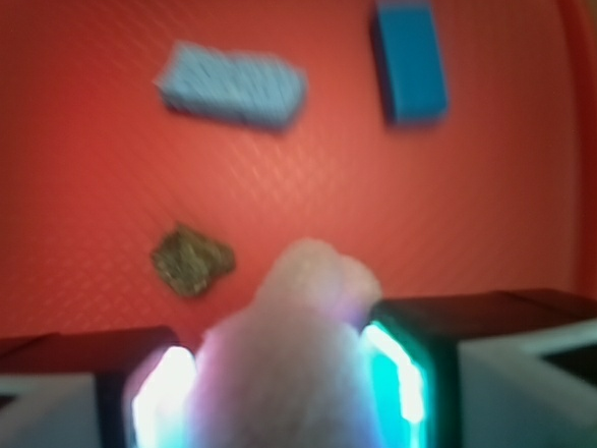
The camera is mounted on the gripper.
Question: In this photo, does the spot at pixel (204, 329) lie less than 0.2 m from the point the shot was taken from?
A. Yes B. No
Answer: A. Yes

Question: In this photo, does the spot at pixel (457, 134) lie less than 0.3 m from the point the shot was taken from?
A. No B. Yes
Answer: B. Yes

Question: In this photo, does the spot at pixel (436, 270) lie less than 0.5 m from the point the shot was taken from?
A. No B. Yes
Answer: B. Yes

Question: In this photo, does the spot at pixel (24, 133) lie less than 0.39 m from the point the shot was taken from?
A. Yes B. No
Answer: A. Yes

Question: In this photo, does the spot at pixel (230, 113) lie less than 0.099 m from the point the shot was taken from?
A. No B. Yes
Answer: A. No

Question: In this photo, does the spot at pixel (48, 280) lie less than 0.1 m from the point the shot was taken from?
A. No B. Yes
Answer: A. No

